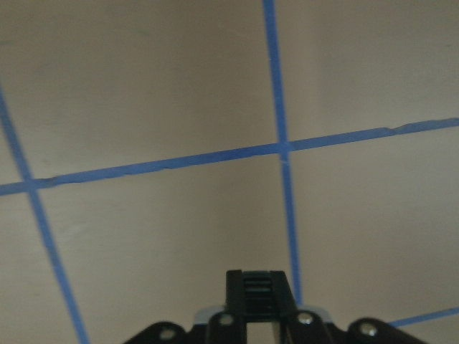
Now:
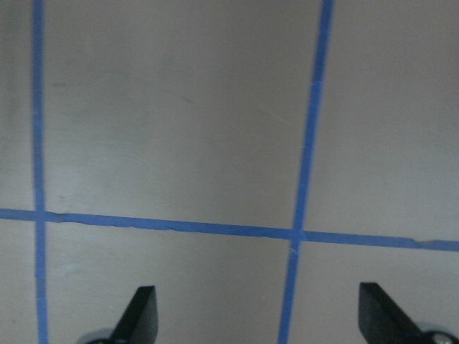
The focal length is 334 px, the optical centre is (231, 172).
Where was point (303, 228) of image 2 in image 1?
[288, 139]
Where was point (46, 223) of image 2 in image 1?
[38, 190]
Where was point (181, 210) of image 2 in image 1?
[170, 147]
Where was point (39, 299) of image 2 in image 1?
[52, 266]
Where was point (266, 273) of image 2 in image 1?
[263, 189]
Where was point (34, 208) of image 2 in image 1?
[21, 179]
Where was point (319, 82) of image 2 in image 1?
out of view
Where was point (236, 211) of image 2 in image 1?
[223, 137]
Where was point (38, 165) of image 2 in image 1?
[13, 134]
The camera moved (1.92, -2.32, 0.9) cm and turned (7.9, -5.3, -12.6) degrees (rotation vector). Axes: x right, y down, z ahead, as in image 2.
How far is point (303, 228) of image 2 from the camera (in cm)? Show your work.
Same point in image 1: (288, 139)
Lens distortion: small
Corrected for the turn = (288, 139) rotated by (-7.9, 5.3, 12.6) degrees = (321, 202)
Disparity in y = 202 - 228 = -26 px
Pixels from centre = 202 - 172 = 30 px
Depth = (focal length · move down - pixels from centre · move ahead) / disparity = (334 · (-2.32) - 30 · 0.9) / (-26) = (-774.88 - 27) / (-26) = -801.88 / (-26) = 30.8 cm
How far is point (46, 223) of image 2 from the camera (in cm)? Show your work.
Same point in image 1: (38, 190)
Lens distortion: small
Corrected for the turn = (38, 190) rotated by (-7.9, 5.3, 12.6) degrees = (71, 197)
Disparity in y = 197 - 223 = -26 px
Pixels from centre = 197 - 172 = 25 px
Depth = (focal length · move down - pixels from centre · move ahead) / disparity = (334 · (-2.32) - 25 · 0.9) / (-26) = (-774.88 - 22.5) / (-26) = -797.38 / (-26) = 30.7 cm
